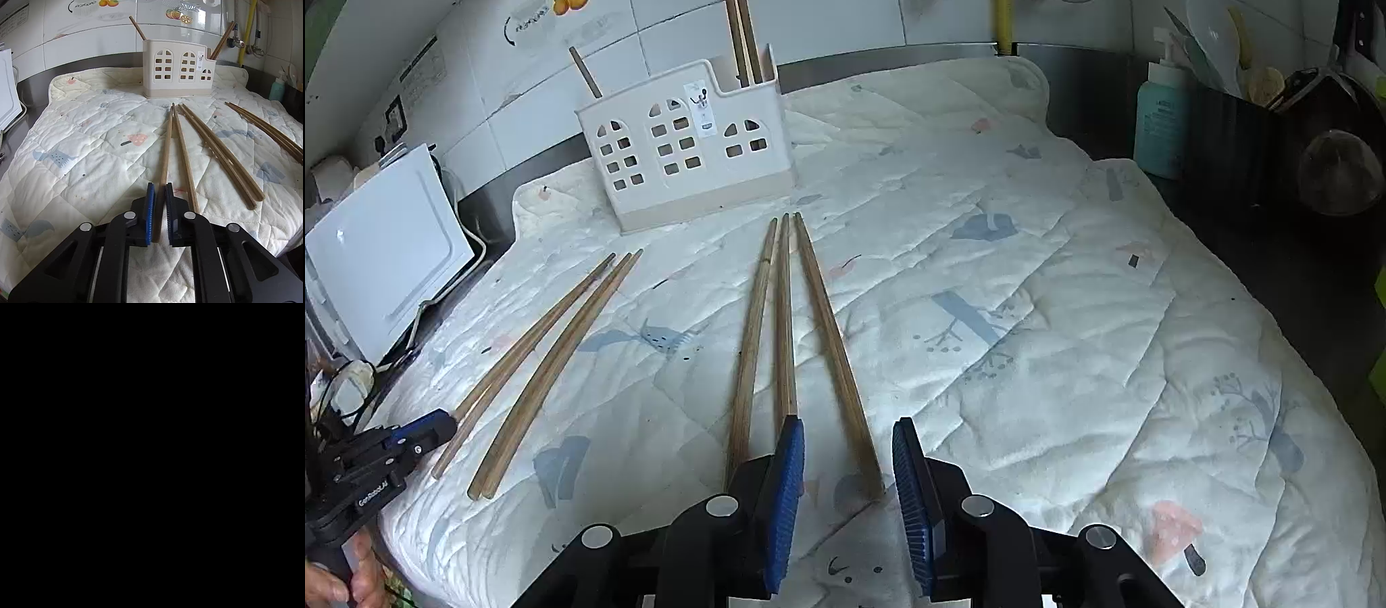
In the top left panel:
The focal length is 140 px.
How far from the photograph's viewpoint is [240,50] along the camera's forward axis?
429 mm

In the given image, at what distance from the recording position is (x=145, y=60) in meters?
0.286

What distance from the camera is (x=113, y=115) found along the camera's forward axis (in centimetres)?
25.3

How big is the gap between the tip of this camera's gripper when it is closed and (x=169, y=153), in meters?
0.055

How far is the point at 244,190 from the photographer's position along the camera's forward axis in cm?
12.2

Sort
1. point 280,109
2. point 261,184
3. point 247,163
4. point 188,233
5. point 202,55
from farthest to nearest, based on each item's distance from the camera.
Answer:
point 280,109 > point 202,55 > point 247,163 > point 261,184 > point 188,233

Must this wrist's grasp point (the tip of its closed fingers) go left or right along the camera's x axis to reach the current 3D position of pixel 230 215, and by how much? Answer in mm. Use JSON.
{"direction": "right", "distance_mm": 62}

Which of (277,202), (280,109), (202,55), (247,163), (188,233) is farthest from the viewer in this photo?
(280,109)

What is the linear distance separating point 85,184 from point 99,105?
0.222 m

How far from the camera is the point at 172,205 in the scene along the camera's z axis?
0.086 meters

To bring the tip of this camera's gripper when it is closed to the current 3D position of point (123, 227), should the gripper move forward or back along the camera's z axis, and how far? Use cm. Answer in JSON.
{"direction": "back", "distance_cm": 6.6}

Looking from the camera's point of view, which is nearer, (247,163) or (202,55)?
(247,163)

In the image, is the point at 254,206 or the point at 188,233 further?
the point at 254,206

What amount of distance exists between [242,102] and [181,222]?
410 mm

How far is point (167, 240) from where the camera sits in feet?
0.311

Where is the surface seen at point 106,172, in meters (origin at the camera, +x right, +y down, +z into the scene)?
(-0.049, 0.022, 0.150)

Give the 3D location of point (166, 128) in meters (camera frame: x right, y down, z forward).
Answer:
(0.023, -0.036, 0.217)

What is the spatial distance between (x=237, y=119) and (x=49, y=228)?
341 millimetres

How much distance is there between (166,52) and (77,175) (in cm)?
29.6

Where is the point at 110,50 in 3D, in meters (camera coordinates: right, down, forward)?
(-0.143, -0.331, 0.376)

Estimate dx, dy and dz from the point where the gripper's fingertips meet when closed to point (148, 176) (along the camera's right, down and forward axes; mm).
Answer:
(-11, -8, 16)

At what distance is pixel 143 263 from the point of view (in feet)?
0.264

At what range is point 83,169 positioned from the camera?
0.499 ft

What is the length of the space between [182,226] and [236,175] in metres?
0.104

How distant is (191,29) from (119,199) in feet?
1.872

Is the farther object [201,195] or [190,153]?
[190,153]

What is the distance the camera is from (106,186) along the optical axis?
0.135 m
